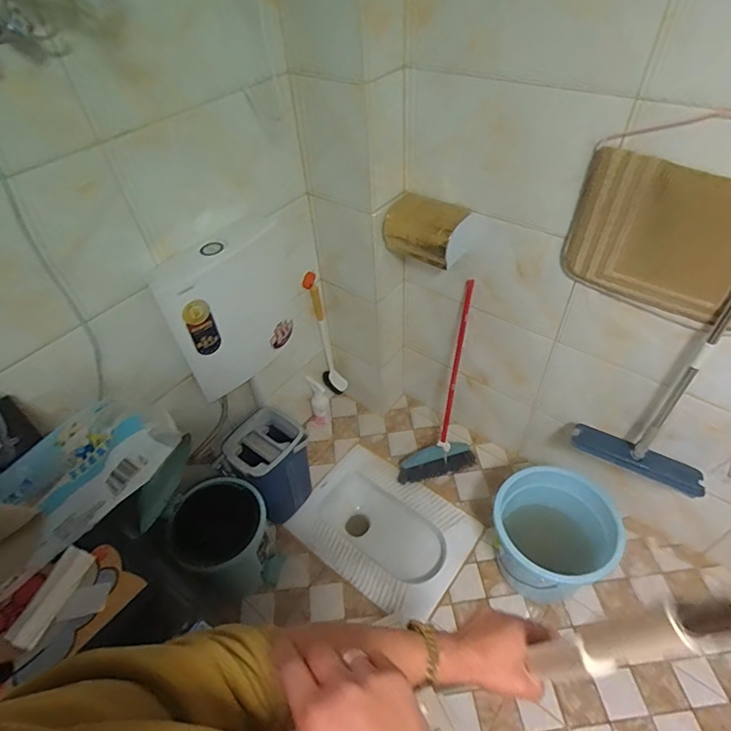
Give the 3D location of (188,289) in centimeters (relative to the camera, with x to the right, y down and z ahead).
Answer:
(-39.0, -16.8, 100.0)

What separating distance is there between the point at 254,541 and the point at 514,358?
916 millimetres

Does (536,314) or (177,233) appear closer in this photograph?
(177,233)

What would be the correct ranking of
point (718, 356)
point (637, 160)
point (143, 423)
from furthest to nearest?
point (718, 356)
point (637, 160)
point (143, 423)

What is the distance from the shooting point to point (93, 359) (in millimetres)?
1036

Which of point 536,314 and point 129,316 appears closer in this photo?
point 129,316

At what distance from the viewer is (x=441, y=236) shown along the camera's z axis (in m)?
1.163

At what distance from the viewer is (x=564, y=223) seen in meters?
1.052

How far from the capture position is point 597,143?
0.903 m

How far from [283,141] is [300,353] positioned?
67.4 cm

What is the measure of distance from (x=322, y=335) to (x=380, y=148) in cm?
69.0

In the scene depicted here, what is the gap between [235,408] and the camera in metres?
1.385

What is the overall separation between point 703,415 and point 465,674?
3.293ft

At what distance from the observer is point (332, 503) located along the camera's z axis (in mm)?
1665

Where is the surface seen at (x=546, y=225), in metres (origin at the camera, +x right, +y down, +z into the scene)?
(0.427, -0.331, 1.075)

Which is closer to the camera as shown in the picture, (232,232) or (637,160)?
(637,160)

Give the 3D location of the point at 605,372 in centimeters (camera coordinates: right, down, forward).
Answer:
(64.4, 2.0, 122.0)

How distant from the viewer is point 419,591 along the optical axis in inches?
53.83

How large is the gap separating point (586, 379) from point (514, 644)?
952mm

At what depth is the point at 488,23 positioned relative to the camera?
0.939 meters

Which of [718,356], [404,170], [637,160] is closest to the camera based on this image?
[637,160]

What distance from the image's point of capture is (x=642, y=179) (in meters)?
0.863

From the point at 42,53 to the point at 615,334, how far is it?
49.79 inches
